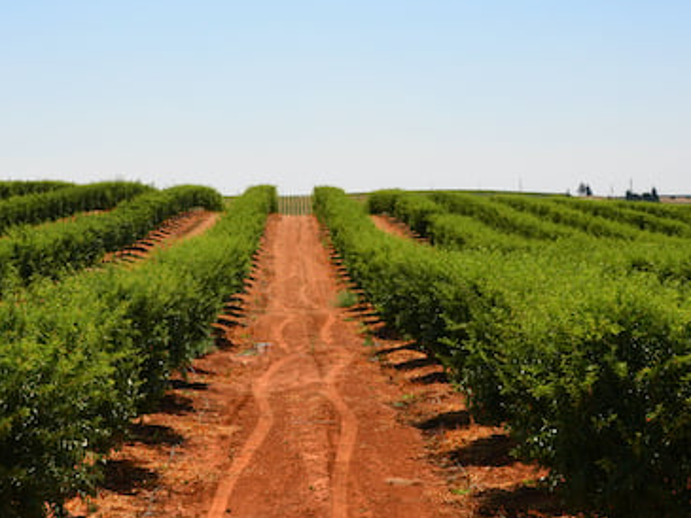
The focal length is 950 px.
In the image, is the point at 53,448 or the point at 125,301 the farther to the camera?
the point at 125,301

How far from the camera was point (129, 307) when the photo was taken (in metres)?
21.1

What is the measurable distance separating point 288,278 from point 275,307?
10.8m

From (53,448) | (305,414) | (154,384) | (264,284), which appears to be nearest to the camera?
(53,448)

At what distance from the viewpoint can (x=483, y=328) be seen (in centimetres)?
1982

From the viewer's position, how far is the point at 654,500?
1205 cm

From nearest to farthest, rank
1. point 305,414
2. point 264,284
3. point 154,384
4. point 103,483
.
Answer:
1. point 103,483
2. point 154,384
3. point 305,414
4. point 264,284

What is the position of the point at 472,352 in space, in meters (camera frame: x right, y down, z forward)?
(2.74, 2.06, 21.11)

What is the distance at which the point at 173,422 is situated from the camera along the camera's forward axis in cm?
2474

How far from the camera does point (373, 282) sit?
41.8m

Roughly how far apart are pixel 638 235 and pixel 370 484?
185 ft

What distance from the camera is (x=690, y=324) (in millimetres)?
12354

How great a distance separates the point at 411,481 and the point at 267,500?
3.32 m

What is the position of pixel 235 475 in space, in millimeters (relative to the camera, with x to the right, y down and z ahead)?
(-2319, 4553, 19697)

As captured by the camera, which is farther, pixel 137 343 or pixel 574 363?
pixel 137 343

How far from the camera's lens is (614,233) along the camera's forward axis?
74.3m

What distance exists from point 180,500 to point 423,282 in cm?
1489

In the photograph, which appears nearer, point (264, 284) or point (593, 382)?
point (593, 382)

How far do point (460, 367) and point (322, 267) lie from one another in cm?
4270

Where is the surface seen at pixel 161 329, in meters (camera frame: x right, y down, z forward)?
(-4.27, 1.65, 21.62)

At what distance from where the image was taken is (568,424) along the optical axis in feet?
41.4

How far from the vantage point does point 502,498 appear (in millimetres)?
18028

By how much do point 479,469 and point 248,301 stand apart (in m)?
32.4
